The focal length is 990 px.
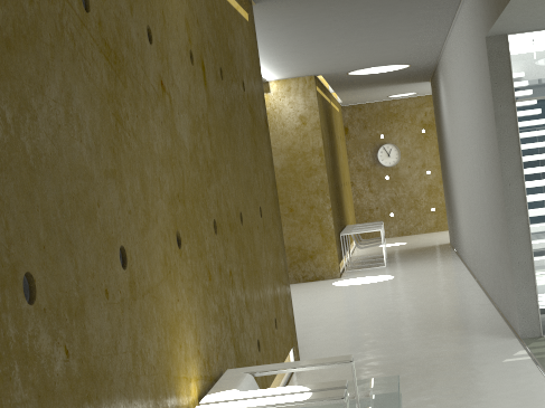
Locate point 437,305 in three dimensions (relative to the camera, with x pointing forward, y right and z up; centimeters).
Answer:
(1147, 193, -119)

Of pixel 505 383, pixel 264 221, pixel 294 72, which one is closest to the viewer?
pixel 505 383

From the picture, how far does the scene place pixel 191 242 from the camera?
523 cm

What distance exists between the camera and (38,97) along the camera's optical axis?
128 inches

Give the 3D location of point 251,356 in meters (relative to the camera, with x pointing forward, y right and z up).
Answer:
(6.57, -0.14, -1.01)

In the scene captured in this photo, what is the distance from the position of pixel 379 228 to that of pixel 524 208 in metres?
8.26

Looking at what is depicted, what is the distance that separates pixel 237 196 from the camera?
6891 mm

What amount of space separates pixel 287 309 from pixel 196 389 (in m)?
3.90

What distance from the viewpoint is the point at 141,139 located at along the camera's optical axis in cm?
448

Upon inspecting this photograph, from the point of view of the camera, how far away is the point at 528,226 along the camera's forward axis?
8.66m

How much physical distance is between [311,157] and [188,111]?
10.5 m

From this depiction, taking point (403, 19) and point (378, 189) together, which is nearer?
point (403, 19)

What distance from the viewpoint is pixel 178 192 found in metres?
5.07

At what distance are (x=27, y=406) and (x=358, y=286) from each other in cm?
1187

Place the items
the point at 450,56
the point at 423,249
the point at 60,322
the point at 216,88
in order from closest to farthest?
1. the point at 60,322
2. the point at 216,88
3. the point at 450,56
4. the point at 423,249

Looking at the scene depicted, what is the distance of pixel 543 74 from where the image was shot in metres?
8.60

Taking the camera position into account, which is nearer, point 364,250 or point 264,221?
point 264,221

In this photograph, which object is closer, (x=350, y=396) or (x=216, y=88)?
(x=350, y=396)

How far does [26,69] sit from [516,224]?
20.5 feet

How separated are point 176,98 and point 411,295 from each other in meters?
7.91

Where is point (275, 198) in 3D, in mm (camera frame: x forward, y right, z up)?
(8984, 35, 49)

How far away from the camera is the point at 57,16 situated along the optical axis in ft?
11.7

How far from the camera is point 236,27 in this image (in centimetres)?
793
